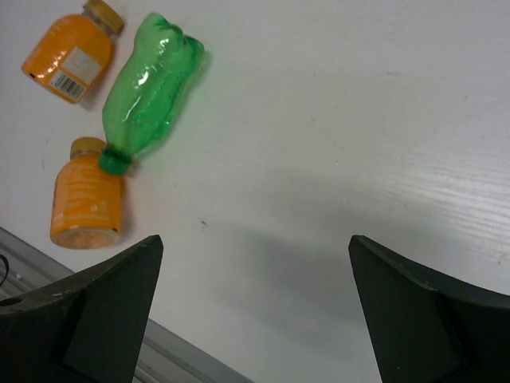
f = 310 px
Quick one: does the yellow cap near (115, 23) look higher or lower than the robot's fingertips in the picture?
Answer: The yellow cap near (115, 23) is higher in the picture.
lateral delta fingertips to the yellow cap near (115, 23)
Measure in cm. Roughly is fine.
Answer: For the yellow cap near (115, 23): 16 cm left.
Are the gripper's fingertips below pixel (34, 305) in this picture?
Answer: No.
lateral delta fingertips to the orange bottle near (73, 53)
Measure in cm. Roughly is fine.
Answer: For the orange bottle near (73, 53): 20 cm left.
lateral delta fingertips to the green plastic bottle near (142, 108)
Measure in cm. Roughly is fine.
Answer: For the green plastic bottle near (142, 108): 11 cm left.
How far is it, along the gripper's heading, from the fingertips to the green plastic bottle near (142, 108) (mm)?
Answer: The green plastic bottle near (142, 108) is 181 mm ahead.
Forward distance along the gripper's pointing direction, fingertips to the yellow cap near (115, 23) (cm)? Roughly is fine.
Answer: 31 cm or so.
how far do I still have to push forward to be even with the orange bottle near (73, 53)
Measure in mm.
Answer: Still 261 mm.
